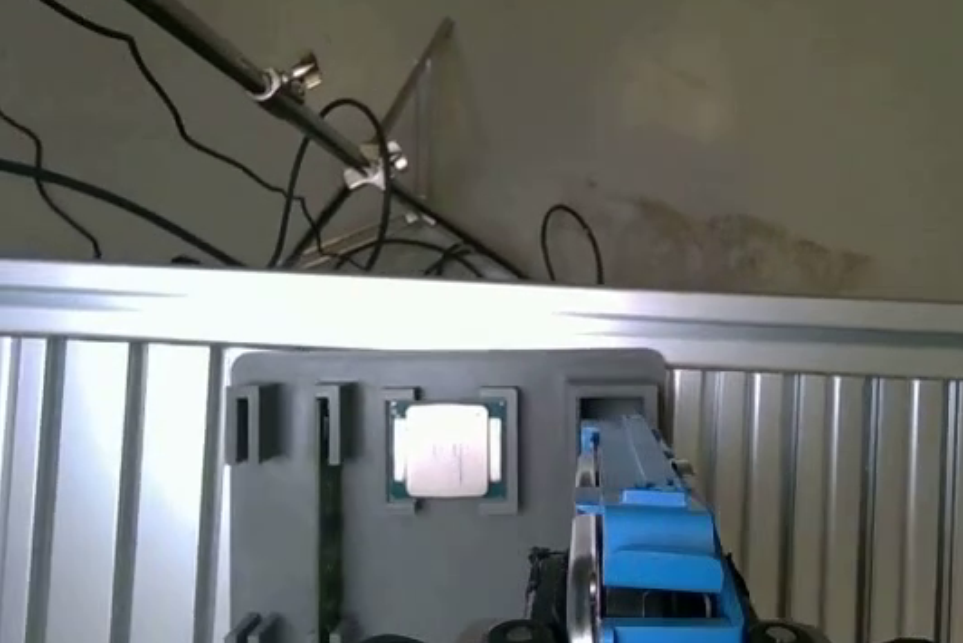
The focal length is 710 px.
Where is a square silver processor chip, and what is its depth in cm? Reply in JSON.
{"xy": [449, 444], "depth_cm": 32.4}
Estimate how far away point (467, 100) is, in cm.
119.6
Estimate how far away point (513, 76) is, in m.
1.201
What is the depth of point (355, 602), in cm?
33.5
